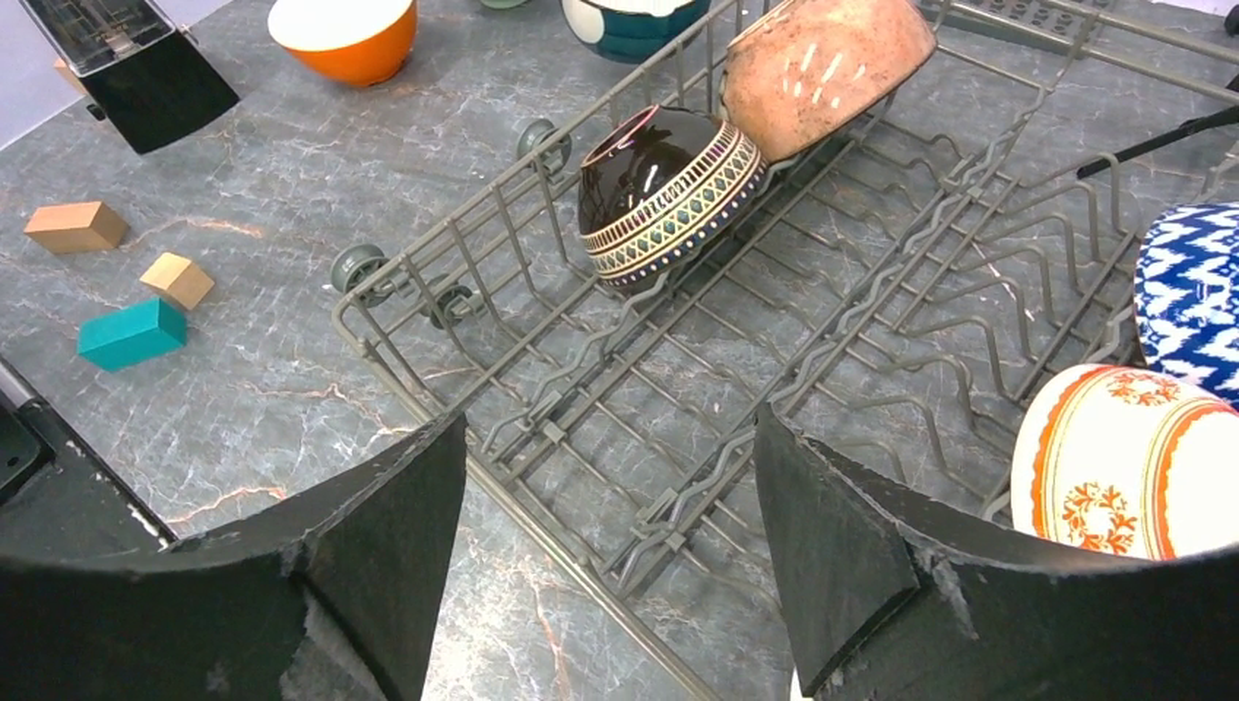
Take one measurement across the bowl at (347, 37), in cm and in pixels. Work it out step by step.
Actual span ≈ 9.7 cm
Opposite edges: (279, 43), (412, 43)
Span in the image = 412 - 279 = 133 px
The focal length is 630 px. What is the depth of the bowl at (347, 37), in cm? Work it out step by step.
Depth = focal length · actual span / span in the image = 630 · 9.7 / 133 = 45.9 cm
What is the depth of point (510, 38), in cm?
54.1
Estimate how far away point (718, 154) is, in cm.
30.6
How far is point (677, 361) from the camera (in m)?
0.363
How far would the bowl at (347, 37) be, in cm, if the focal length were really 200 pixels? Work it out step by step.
Depth = focal length · actual span / span in the image = 200 · 9.7 / 133 = 14.6 cm
